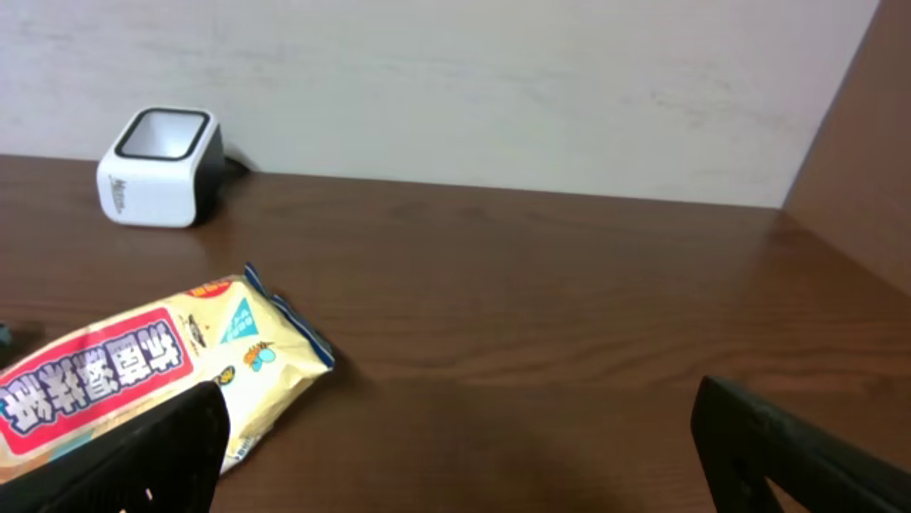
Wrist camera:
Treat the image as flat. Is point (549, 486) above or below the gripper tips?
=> below
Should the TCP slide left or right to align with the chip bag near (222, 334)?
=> left
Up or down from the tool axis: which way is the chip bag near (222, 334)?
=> down
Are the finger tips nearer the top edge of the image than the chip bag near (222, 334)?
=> no
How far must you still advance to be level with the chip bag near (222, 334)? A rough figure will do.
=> 15 centimeters
